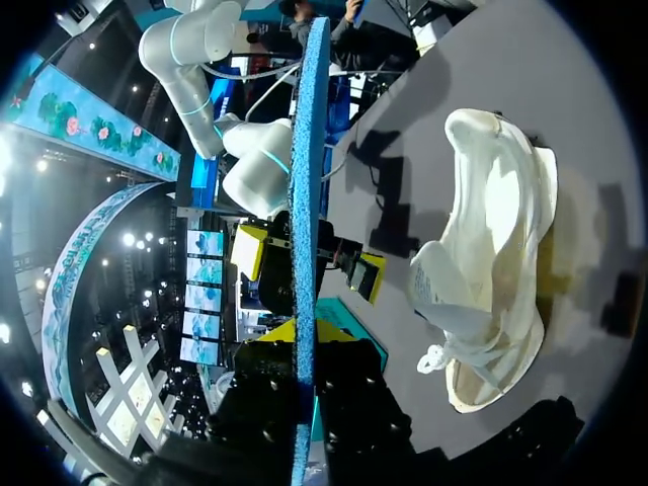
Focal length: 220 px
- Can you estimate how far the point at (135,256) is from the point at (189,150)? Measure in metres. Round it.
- 4.1 meters
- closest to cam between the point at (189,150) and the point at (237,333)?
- the point at (189,150)
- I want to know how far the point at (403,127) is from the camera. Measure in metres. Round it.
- 0.4 meters
